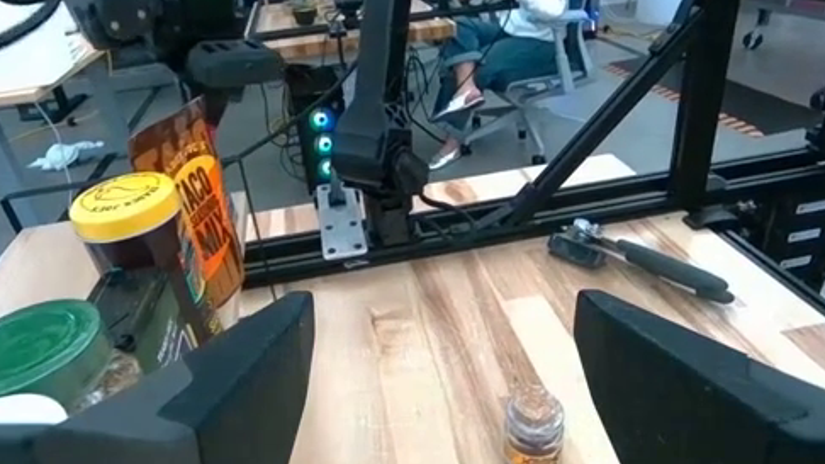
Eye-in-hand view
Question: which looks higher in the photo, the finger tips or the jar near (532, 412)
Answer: the finger tips

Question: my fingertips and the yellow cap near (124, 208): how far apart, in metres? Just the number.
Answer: 0.204

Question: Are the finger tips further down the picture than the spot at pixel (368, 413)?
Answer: no

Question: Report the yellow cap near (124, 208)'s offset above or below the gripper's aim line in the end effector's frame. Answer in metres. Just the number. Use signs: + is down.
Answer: 0.025

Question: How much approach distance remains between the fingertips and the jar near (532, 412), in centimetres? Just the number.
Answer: 20.7

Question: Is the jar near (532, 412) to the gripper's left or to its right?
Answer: right

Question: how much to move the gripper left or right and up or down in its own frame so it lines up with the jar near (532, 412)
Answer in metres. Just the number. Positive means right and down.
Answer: [0.076, 0.189]

